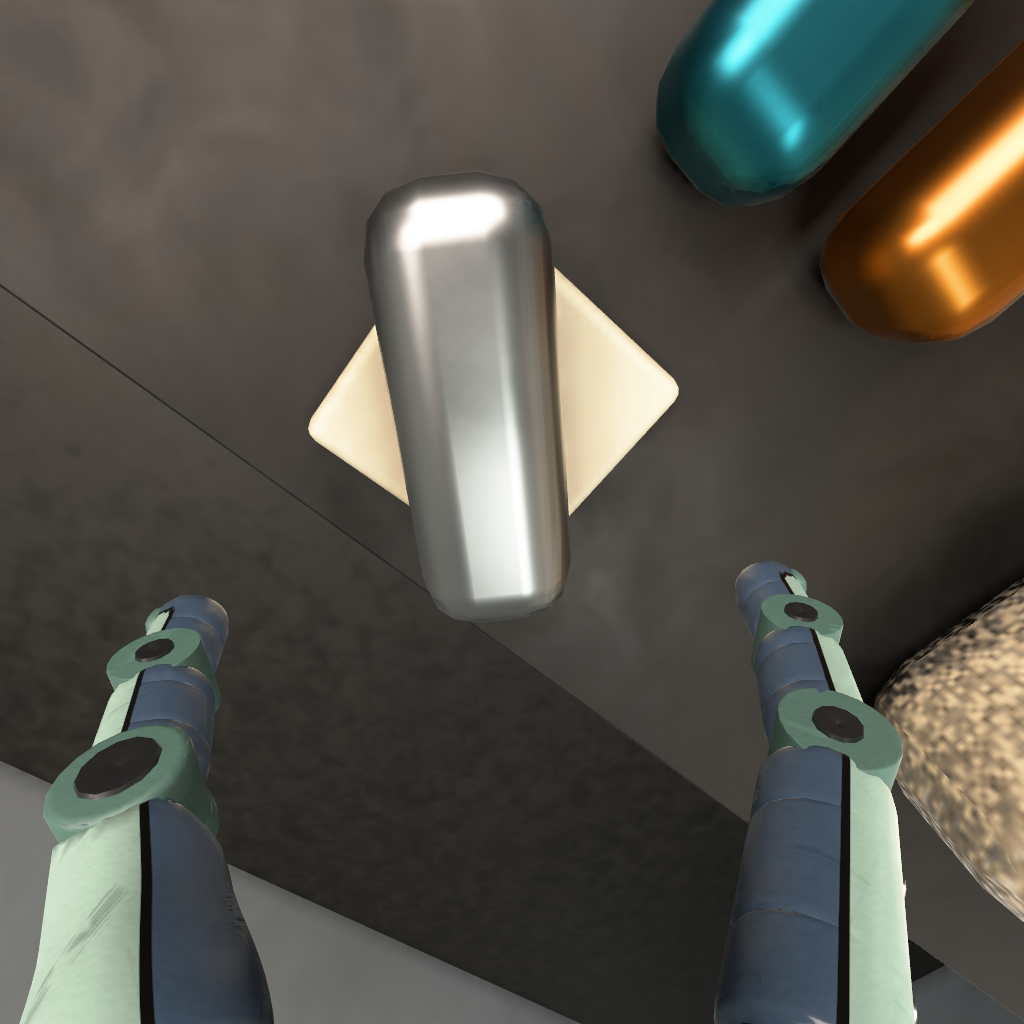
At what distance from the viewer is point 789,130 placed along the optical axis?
12.5 cm

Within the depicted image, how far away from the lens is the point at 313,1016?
125.7 centimetres

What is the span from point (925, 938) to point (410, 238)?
0.519m

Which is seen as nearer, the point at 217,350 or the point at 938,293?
the point at 938,293

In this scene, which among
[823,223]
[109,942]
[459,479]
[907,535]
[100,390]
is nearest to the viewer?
[109,942]

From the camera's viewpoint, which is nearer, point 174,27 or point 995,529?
point 174,27

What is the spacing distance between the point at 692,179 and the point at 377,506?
15.6 centimetres

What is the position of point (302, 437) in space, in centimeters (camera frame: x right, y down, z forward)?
(-8.0, -2.8, 19.6)

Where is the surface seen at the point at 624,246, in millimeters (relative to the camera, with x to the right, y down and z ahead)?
(39, -91, 176)

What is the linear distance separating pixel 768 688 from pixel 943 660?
220mm

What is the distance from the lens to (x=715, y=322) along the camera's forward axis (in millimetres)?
188

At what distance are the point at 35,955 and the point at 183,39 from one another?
157.7cm

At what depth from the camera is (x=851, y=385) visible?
0.654ft

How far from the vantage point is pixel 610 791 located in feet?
4.374

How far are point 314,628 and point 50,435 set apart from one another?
58.2 centimetres

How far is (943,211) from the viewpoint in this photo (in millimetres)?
135

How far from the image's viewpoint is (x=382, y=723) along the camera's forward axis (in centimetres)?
120.7

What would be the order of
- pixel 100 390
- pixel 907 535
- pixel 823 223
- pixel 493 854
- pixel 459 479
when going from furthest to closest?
1. pixel 493 854
2. pixel 100 390
3. pixel 907 535
4. pixel 823 223
5. pixel 459 479

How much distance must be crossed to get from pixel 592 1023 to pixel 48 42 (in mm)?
2520

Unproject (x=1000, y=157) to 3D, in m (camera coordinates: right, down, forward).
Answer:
(0.124, -0.090, 0.131)

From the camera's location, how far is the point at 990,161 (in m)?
0.132

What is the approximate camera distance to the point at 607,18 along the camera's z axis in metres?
0.153

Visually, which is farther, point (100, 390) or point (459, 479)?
point (100, 390)
